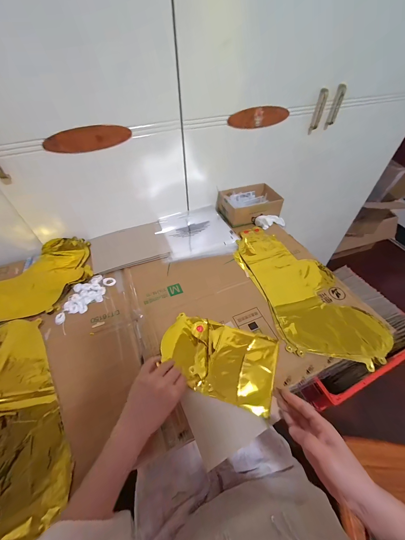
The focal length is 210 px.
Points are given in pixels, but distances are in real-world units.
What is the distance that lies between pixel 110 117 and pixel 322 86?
61.9cm

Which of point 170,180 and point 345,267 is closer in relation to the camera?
point 170,180

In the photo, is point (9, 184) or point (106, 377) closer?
point (106, 377)

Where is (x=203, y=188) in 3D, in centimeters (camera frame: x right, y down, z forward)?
(0.3, -27.5, 72.2)

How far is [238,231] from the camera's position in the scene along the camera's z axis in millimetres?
686

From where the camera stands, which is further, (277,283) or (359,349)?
(277,283)

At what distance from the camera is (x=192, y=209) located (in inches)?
29.99

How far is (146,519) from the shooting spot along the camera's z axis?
392 mm

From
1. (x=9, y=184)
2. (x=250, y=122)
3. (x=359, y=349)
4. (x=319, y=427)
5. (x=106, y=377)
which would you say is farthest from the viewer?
(x=250, y=122)

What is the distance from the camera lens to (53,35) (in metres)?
0.494

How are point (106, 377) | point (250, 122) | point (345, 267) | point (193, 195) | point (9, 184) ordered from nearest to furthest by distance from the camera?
point (106, 377) < point (9, 184) < point (250, 122) < point (193, 195) < point (345, 267)

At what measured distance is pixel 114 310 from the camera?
50.4cm

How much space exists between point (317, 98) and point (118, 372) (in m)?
0.893

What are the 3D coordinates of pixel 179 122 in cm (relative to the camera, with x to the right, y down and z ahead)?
(-6.0, -38.9, 56.0)

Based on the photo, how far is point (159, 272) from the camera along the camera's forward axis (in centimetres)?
57.5

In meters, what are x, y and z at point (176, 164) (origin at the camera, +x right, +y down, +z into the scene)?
(-0.079, -0.315, 0.636)

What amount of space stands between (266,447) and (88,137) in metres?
0.795

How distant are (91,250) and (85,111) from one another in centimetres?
38.0

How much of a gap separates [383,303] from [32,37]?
4.335 ft

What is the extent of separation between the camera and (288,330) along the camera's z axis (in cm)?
46.2

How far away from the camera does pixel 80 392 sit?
381 mm

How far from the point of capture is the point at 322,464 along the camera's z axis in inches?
10.66
